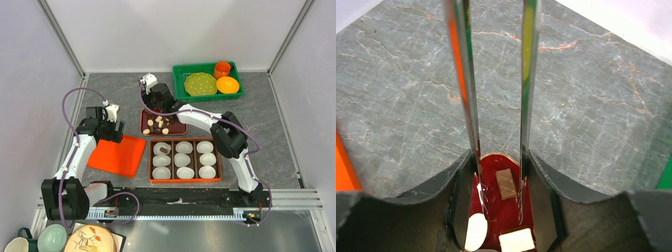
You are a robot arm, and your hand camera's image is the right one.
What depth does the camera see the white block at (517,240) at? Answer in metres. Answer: 0.228
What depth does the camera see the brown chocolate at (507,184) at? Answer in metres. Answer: 0.253
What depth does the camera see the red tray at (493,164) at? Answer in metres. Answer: 0.266
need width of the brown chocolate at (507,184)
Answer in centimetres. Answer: 1.9
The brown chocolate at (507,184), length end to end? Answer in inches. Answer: 1.3
